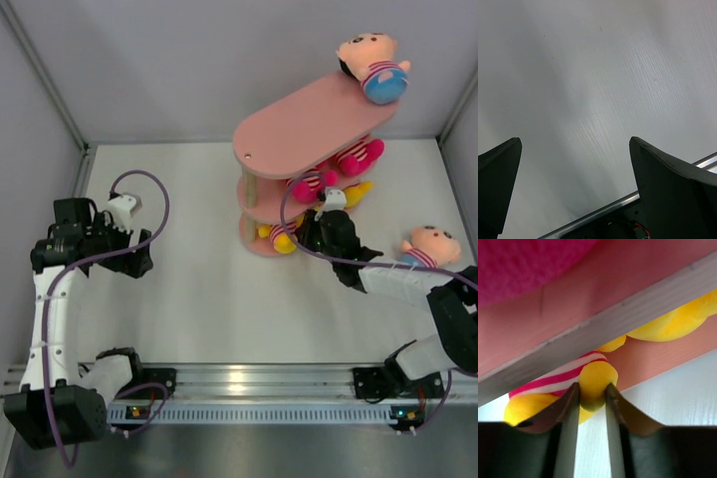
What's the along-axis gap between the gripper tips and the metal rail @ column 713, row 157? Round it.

9 cm.

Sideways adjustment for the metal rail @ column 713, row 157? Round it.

Right by 25 cm.

